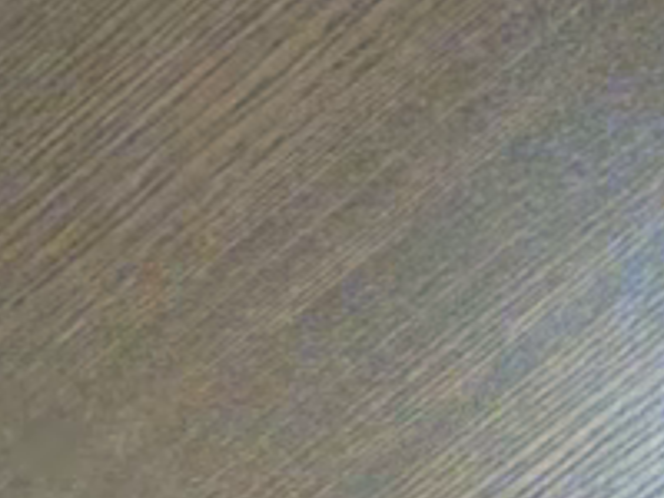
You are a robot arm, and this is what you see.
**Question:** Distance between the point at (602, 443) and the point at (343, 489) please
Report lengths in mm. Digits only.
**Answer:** 66

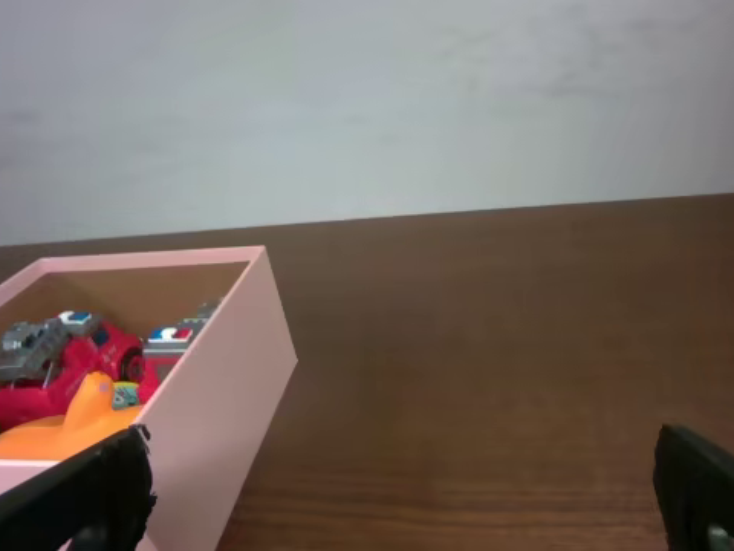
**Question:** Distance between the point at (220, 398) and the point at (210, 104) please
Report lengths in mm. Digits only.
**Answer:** 434

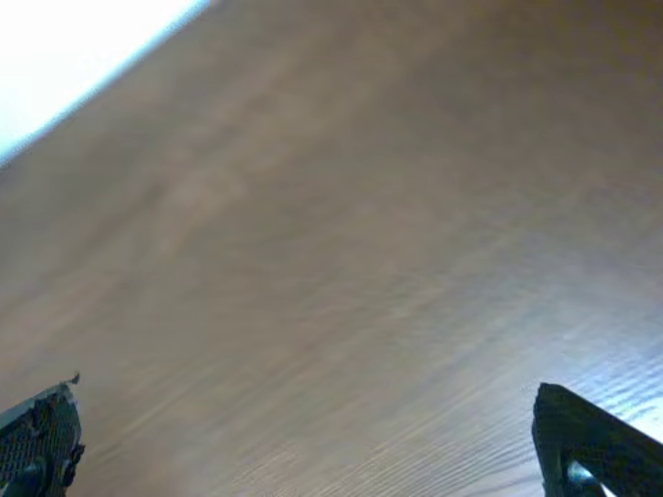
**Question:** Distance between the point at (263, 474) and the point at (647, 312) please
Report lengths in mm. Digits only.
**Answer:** 273

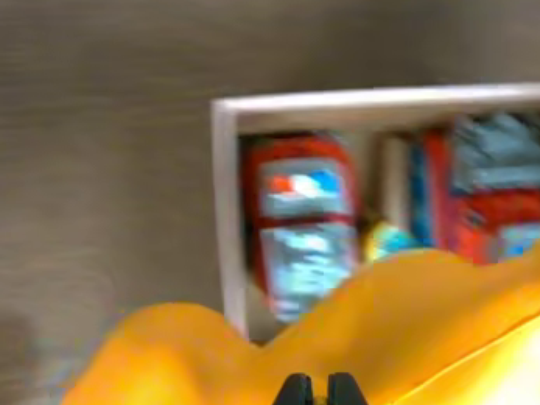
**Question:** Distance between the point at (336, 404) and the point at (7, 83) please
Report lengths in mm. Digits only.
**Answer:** 322

